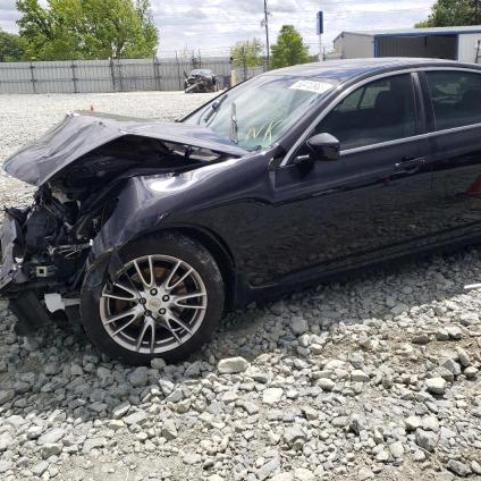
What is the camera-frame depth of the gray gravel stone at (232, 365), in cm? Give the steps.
Opposite edges: (216, 368), (249, 363)
Actual span across the line of sight ≈ 19.1 cm
Span in pixels = √((249 − 216)² + (368 − 363)²) = 33 px
Focal length ≈ 590 px
Depth = focal length × actual span / span in pixels = 590 × 19.1 / 33 = 341.5 cm
